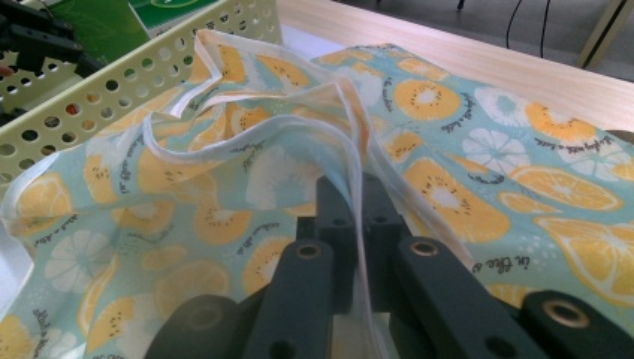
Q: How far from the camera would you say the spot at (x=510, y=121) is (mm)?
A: Roughly 218mm from the viewpoint.
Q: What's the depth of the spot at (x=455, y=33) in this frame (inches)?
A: Close to 55in.
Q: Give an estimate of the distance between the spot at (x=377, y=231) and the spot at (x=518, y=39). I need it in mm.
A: It comes to 1570mm.
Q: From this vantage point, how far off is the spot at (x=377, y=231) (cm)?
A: Around 8cm.
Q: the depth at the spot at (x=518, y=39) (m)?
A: The camera is 1.30m from the spot at (x=518, y=39).
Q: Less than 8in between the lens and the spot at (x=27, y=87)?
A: no
